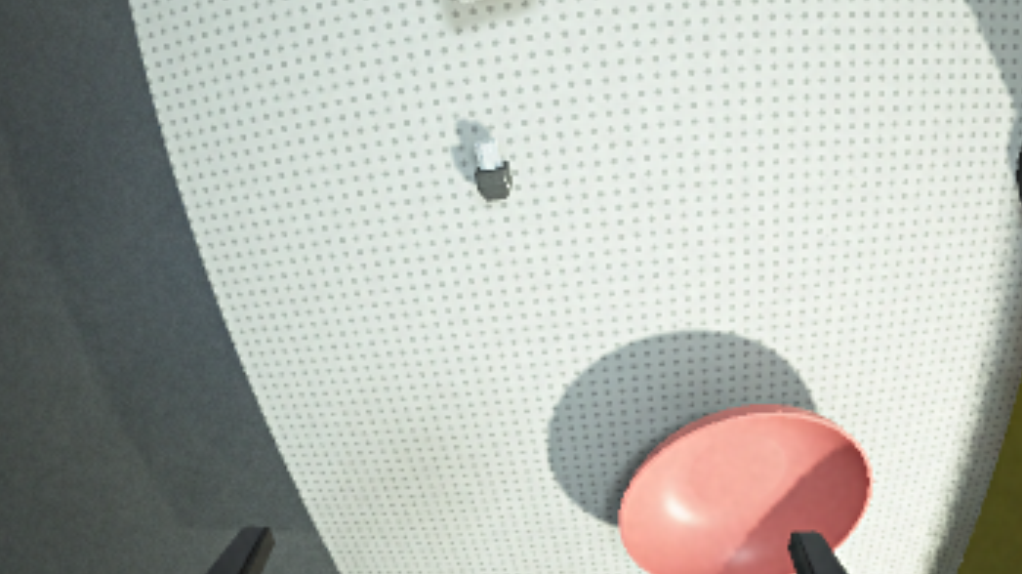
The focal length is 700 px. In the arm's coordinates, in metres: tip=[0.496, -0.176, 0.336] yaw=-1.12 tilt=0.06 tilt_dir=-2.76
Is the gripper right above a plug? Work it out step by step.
Plug: at (493, 171)
Where the gripper would land: (555, 145)
Error right in the picture ≈ -0.033 m
Error up in the picture ≈ -0.010 m
Picture right, in the arm's axes = (cos(yaw), sin(yaw)) = (cos(-1.12), sin(-1.12)) = (0.436, -0.900)
Picture up, in the arm's axes = (-sin(yaw), cos(yaw)) = (0.900, 0.436)
Move = error right × picture right + error up × picture up = -0.033 × (0.436, -0.900) + (-0.010) × (0.900, 0.436) = (-0.023, 0.025) m
Goal = tip + move = (0.496, -0.176) + (-0.023, 0.025) = (0.473, -0.151) m
Length of the move = √((-0.023)² + 0.025²) = 0.034 m
Lined up (within 0.02 m)? 0.034 ≥ 0.02, so no
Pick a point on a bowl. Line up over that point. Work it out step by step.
Bowl: at (742, 496)
Where the gripper would land: (555, 145)
Error right in the picture ≈ 0.134 m
Error up in the picture ≈ -0.261 m
Picture right, in the arm's axes = (cos(yaw), sin(yaw)) = (cos(-1.12), sin(-1.12)) = (0.436, -0.900)
Picture up, in the arm's axes = (-sin(yaw), cos(yaw)) = (0.900, 0.436)
Move = error right × picture right + error up × picture up = 0.134 × (0.436, -0.900) + (-0.261) × (0.900, 0.436) = (-0.176, -0.234) m
Goal = tip + move = (0.496, -0.176) + (-0.176, -0.234) = (0.320, -0.410) m
Length of the move = √((-0.176)² + (-0.234)²) = 0.293 m
Lined up already (within 0.02 m)? 0.293 ≥ 0.02, so no
